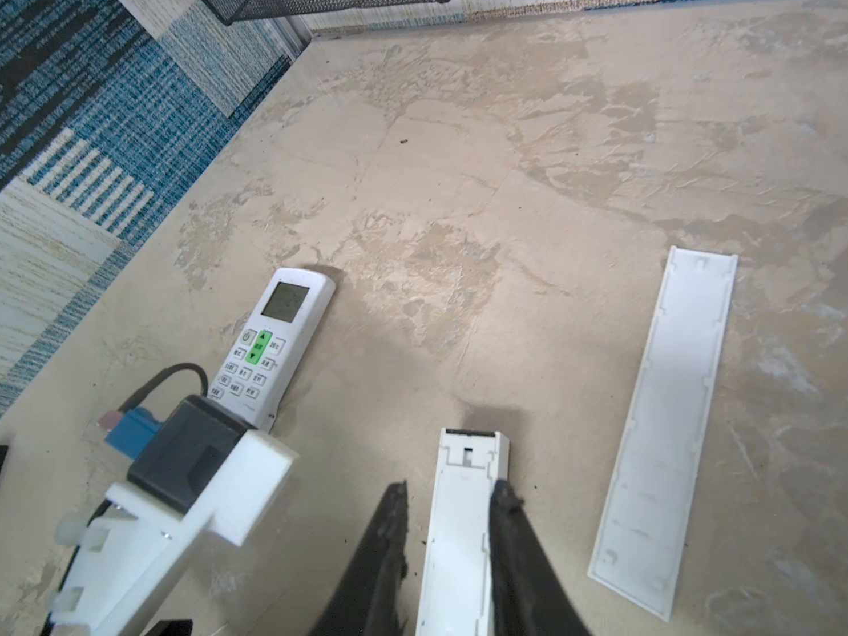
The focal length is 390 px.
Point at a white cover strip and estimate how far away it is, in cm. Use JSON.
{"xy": [646, 513], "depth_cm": 15.7}
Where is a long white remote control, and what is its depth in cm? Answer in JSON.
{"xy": [254, 375], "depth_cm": 25.2}
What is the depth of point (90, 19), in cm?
42.6
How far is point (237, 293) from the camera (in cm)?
33.4
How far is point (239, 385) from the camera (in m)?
0.254
